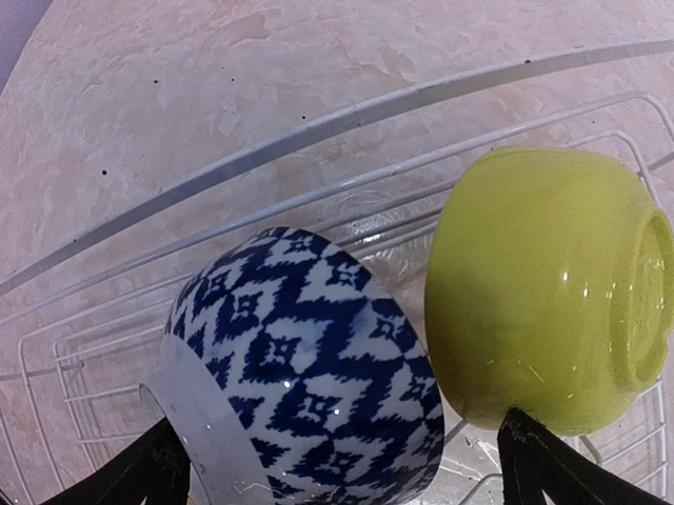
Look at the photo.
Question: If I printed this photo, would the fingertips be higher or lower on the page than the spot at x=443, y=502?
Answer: higher

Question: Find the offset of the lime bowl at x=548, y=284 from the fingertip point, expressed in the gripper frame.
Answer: right: 5.0 cm / up: 4.4 cm / forward: 0.7 cm

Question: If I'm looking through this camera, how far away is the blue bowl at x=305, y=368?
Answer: 8.2 cm

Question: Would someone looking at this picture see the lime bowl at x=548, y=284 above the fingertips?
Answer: yes

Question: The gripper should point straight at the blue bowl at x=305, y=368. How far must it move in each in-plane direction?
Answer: left: 0.9 cm / up: 2.7 cm

